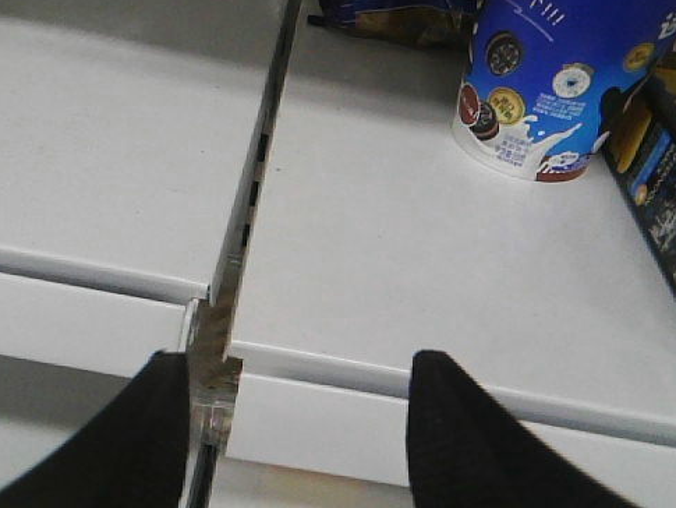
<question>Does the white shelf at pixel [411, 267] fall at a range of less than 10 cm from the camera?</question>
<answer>no</answer>
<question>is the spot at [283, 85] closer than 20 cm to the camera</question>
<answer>no</answer>
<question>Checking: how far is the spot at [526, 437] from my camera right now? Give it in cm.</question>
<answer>9.0 cm</answer>
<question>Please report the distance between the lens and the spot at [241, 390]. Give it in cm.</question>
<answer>20.2 cm</answer>
